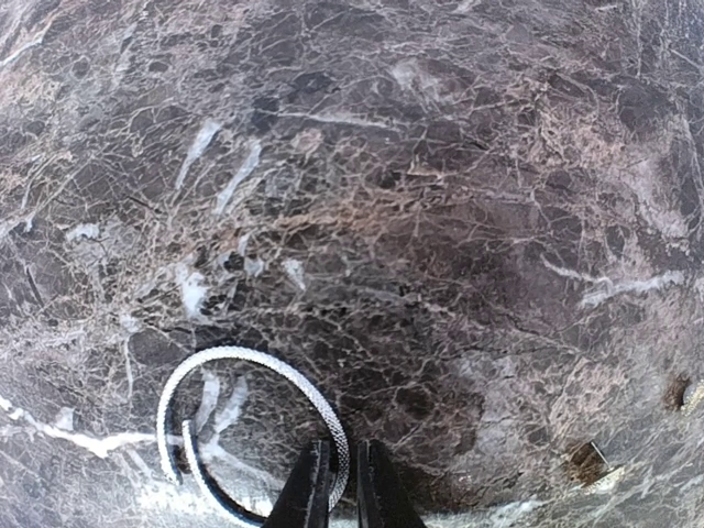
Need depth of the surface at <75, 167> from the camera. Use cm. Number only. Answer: 10.6
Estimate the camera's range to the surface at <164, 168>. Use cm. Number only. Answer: 10.4
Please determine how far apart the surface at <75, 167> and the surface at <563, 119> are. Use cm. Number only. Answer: 16.2
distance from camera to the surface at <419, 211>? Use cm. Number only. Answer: 9.8
